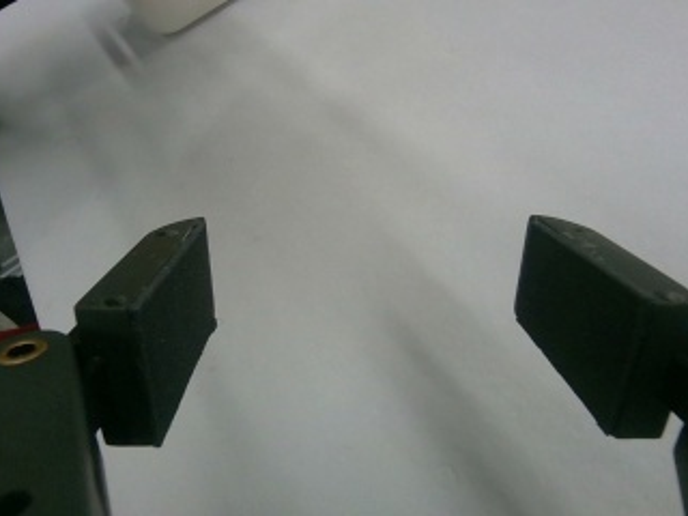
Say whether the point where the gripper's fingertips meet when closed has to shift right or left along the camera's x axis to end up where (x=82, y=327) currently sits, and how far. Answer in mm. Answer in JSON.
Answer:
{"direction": "left", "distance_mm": 46}

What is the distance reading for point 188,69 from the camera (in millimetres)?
304

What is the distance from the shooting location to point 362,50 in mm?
269

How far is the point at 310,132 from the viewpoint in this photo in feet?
0.789

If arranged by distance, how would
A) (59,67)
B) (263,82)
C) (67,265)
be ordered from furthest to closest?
(59,67) → (263,82) → (67,265)

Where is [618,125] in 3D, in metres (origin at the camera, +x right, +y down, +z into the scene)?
(0.115, -0.055, 0.197)

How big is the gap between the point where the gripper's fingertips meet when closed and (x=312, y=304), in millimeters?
74

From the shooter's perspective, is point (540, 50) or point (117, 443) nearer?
point (117, 443)

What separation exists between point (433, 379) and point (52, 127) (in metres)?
0.299

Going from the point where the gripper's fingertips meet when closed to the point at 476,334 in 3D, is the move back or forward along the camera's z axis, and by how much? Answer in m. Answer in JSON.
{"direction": "forward", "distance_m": 0.049}

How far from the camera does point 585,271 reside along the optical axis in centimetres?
8.5

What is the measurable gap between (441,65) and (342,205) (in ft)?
0.329

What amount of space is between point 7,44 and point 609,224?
489 mm

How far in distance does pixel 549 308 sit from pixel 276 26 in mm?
280

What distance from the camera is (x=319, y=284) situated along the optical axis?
18.8 cm

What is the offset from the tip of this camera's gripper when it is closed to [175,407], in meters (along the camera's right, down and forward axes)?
(-0.036, 0.018, -0.030)

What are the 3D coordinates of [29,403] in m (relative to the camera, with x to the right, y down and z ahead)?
(-0.041, 0.019, 0.059)

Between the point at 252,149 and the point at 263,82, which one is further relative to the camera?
the point at 263,82

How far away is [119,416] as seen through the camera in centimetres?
7.4

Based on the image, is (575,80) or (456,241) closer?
(456,241)

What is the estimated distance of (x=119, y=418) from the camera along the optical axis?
0.074 m

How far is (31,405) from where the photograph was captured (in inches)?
2.30

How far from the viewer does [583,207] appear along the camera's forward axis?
17.9cm

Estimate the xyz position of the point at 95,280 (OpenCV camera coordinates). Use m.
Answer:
(-0.119, 0.011, 0.220)

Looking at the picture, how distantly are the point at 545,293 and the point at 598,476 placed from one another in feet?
0.223

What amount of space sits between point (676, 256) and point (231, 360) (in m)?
0.162

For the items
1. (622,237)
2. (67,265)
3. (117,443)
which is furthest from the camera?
(67,265)
